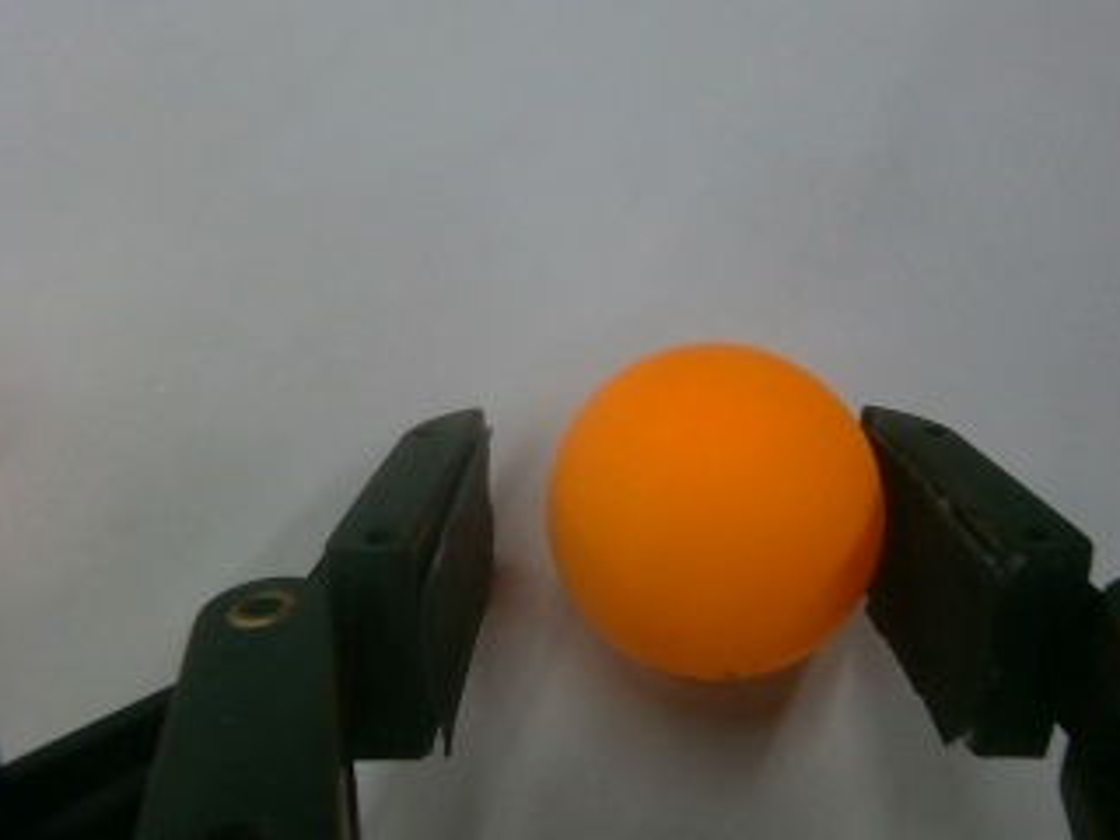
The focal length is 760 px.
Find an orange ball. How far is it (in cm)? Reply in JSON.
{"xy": [715, 509], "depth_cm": 6.8}
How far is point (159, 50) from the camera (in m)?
0.17
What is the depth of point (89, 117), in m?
0.15
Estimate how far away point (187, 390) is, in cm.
12.1
